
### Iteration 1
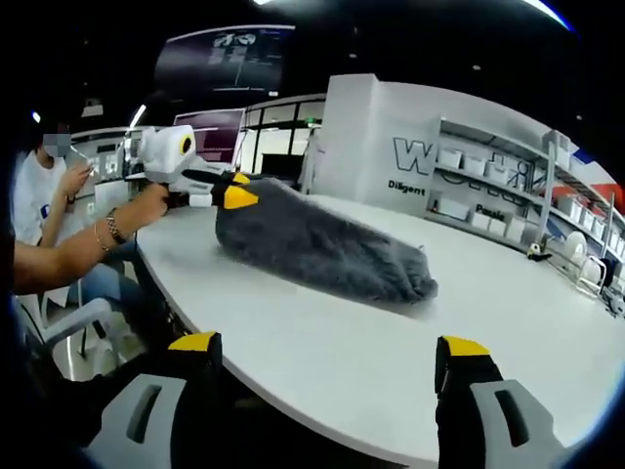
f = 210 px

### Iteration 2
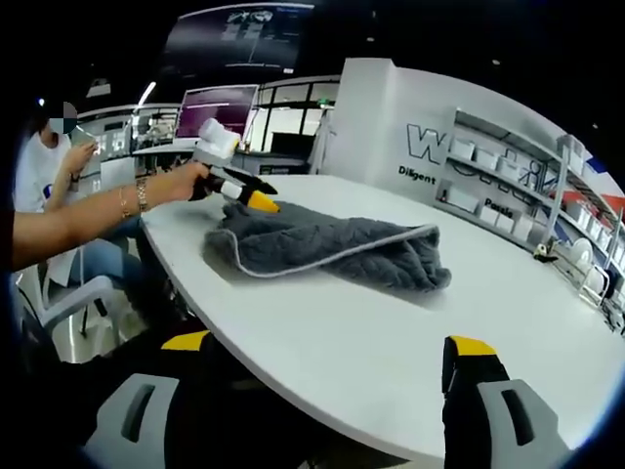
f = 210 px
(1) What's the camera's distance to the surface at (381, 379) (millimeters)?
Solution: I'd estimate 133 mm.
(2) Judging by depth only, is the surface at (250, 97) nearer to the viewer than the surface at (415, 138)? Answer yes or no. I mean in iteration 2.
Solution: Yes.
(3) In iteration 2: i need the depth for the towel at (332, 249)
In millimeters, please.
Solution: 252 mm or so.
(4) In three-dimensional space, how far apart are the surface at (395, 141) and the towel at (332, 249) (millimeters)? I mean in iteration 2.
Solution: roughly 2839 mm
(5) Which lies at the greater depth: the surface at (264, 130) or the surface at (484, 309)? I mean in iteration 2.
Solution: I think the surface at (264, 130).
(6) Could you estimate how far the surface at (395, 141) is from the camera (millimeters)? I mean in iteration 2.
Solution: Estimated at 2491 mm.
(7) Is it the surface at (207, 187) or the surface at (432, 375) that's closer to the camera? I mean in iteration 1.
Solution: I'd say the surface at (432, 375).
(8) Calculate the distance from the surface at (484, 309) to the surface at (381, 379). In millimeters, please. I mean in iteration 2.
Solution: Close to 229 mm.
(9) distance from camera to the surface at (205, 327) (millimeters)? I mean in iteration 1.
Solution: Somewhere near 169 mm.
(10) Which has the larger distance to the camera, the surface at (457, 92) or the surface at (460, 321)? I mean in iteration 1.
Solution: The surface at (457, 92).
